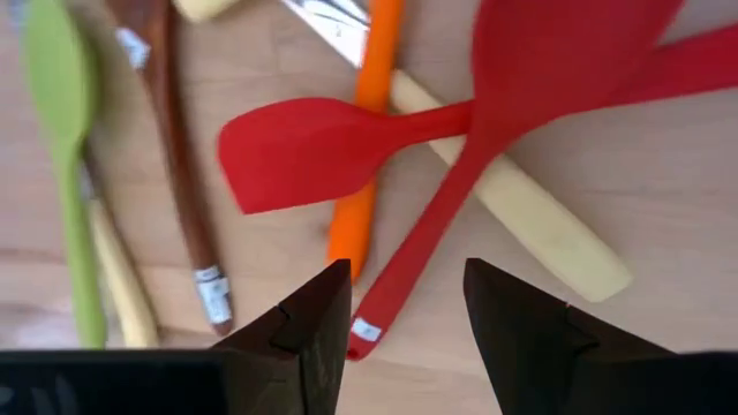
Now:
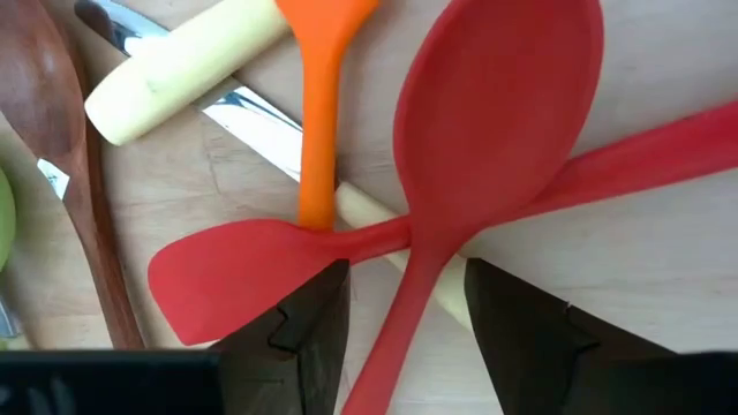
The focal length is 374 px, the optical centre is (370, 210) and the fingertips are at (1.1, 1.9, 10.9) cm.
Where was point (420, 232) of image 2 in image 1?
[480, 121]
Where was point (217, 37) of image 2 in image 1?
out of view
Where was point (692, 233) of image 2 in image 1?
out of view
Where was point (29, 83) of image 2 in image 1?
out of view
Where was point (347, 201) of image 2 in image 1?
[400, 88]
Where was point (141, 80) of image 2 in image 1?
out of view
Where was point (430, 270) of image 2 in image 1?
[480, 160]
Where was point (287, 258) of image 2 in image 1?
[344, 137]
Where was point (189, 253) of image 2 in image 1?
[254, 127]
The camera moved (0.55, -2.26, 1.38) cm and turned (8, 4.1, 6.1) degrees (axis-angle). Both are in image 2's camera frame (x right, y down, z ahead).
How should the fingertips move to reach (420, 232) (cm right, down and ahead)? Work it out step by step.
Same point in image 1: (480, 121)
Lens distortion: small
Without the rotation = (480, 121) rotated by (-8, -4.1, -6.1) degrees = (442, 166)
Disparity in y = 166 − 232 = -66 px
Pixels from centre = 166 − 210 = -44 px
Depth = (focal length × move down − pixels from centre × move ahead) / disparity = (374 × (-2.26) − (-44) × 1.38) / (-66) = (-845.24 − (-60.72)) / (-66) = -784.52 / (-66) = 11.9 cm
Right of the camera = (x − centre x) × depth / focal length = (420 − 370) × 11.9 / 374 = 1.6 cm
Down from the camera = (y − centre y) × depth / focal length = (232 − 210) × 11.9 / 374 = 0.7 cm
Offset = (right, down, depth) − fingertips = (1.6, 0.7, 11.9) − (1.1, 1.9, 10.9) = (0.5, -1.2, 1.0) cm
Between the fingers? maybe
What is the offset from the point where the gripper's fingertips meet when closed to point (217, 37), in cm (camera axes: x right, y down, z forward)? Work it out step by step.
Same point in image 1: out of view, so can't triangulate
Estimated depth ≈ 11.3 cm
Right of the camera = (x − centre x) × depth / focal length = (217 − 370) × 11.3 / 374 = -4.6 cm
Down from the camera = (y − centre y) × depth / focal length = (37 − 210) × 11.3 / 374 = -5.2 cm
Offset = (right, down, depth) − fingertips = (-4.6, -5.2, 11.3) − (1.1, 1.9, 10.9) = (-5.7, -7.1, 0.4) cm
Between the fingers? no
